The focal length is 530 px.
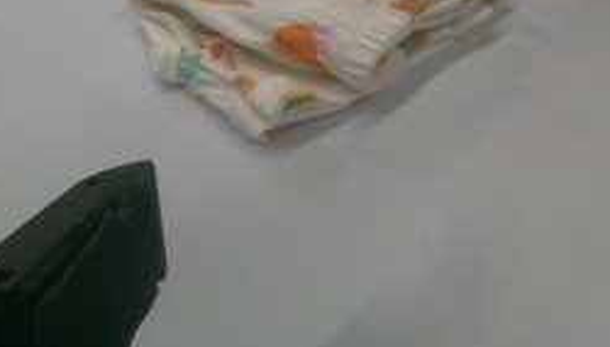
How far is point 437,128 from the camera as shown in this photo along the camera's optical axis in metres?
0.20

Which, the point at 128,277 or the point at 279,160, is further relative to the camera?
the point at 279,160

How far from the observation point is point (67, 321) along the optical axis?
70mm

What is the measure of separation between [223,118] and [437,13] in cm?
9.8

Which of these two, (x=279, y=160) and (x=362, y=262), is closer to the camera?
(x=362, y=262)

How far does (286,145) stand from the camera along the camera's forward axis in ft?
0.67

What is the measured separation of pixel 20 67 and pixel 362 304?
19.3 centimetres

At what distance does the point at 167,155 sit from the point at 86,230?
0.13 m

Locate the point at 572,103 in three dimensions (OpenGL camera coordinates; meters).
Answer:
(0.110, 0.028, -0.207)

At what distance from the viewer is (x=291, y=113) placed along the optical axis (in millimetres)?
195

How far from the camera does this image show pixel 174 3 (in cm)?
23.7

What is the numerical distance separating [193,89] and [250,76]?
0.099 feet

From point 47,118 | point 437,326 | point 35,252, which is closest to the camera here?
point 35,252

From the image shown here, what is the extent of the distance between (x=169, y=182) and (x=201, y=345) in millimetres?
65

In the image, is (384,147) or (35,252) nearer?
(35,252)

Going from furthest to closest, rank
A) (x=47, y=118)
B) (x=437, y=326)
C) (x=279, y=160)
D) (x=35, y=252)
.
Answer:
1. (x=47, y=118)
2. (x=279, y=160)
3. (x=437, y=326)
4. (x=35, y=252)

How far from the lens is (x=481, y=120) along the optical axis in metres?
0.20

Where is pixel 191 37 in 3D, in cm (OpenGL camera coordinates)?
(-4.9, 5.9, -23.1)

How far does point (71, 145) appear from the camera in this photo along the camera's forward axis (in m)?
0.21

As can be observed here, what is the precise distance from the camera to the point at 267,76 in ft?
0.66

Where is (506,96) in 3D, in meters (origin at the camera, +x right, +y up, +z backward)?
(0.084, 0.032, -0.213)

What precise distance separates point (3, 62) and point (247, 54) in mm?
122

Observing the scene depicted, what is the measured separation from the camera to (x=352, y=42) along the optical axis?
0.20 metres
